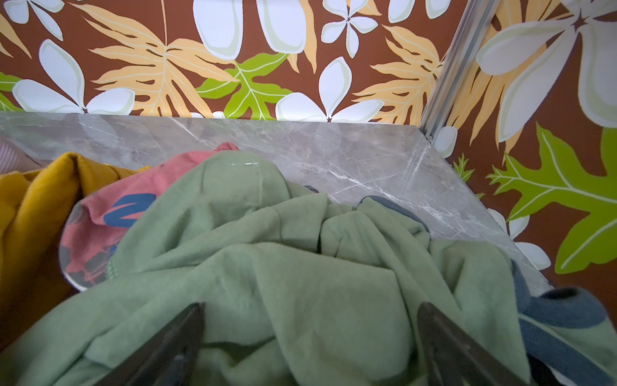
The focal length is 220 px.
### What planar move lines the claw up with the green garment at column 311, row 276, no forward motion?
Right 0.003 m, then up 0.014 m.

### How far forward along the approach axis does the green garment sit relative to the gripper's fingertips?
About 0.008 m.

